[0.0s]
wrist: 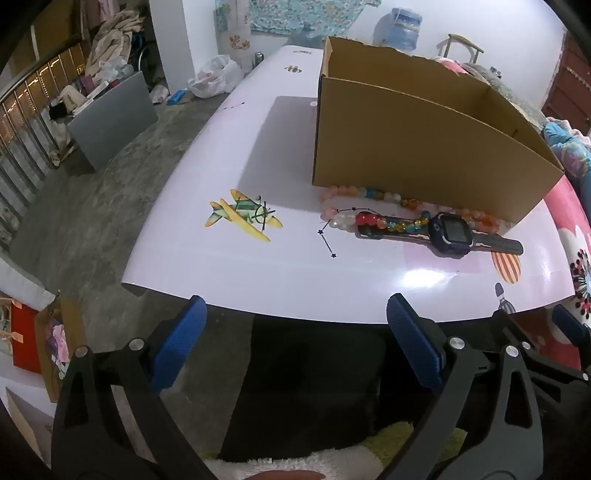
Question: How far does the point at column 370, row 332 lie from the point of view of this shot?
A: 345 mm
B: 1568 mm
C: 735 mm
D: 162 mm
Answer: D

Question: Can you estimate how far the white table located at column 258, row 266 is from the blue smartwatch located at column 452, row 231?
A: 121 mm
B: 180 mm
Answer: B

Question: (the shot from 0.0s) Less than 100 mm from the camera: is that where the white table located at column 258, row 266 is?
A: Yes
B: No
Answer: B

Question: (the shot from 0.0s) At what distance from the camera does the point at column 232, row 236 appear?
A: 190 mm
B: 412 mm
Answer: A

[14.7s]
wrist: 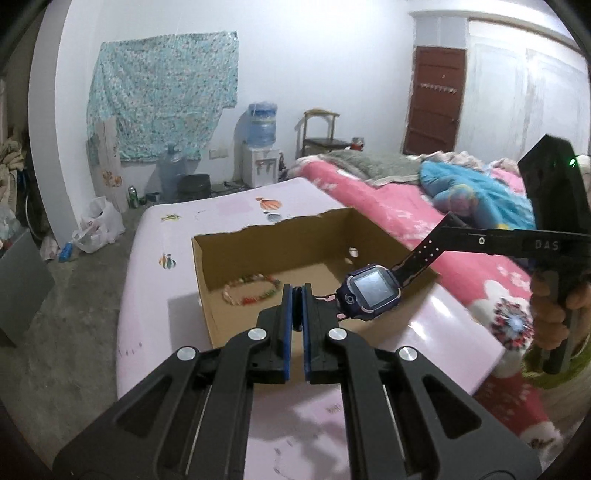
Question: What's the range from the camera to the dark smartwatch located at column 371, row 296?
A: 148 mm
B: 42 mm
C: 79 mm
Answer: A

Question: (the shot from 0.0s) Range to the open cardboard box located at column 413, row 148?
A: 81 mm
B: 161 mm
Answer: B

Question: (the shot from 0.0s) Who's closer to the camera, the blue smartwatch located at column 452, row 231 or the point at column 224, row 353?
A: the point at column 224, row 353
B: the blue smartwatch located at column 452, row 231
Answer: B

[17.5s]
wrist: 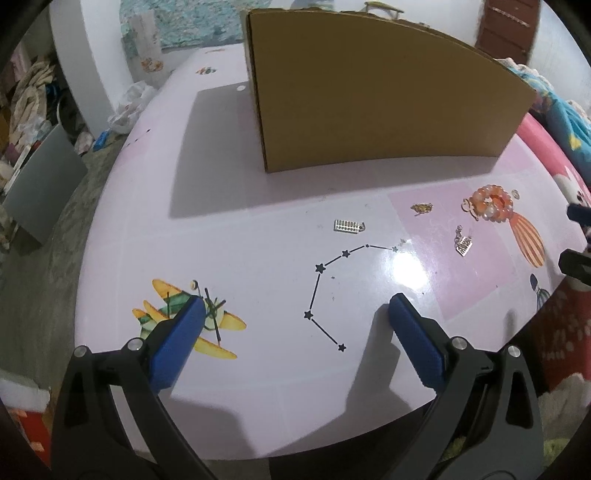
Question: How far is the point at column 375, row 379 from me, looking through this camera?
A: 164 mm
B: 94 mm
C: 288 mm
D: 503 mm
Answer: B

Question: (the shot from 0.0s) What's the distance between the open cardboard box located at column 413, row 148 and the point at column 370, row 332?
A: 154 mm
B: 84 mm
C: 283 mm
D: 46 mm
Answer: A

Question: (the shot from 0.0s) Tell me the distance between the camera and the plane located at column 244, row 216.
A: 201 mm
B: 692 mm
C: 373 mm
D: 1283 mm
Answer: A

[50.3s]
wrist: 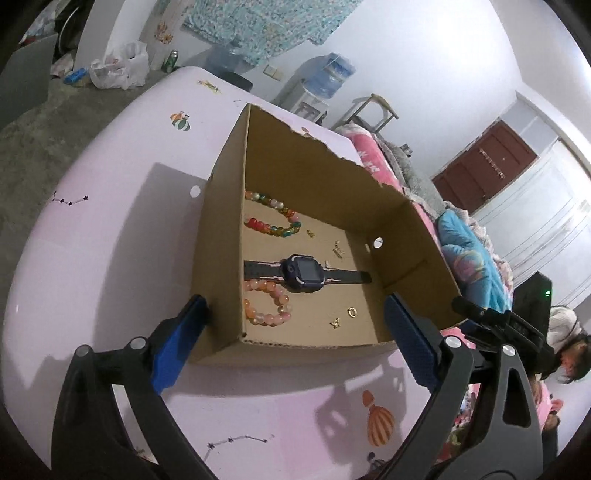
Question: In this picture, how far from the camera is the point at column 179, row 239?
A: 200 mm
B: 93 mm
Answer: A

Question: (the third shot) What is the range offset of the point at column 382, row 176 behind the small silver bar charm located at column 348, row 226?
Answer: 24 mm

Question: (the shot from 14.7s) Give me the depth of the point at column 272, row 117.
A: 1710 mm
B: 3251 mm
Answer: A

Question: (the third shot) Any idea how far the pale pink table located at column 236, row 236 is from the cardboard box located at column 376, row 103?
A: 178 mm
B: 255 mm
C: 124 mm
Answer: C

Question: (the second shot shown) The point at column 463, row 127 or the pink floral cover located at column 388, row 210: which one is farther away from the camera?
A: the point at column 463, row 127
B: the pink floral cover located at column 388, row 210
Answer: A

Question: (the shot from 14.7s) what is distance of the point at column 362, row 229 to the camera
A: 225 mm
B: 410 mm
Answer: B

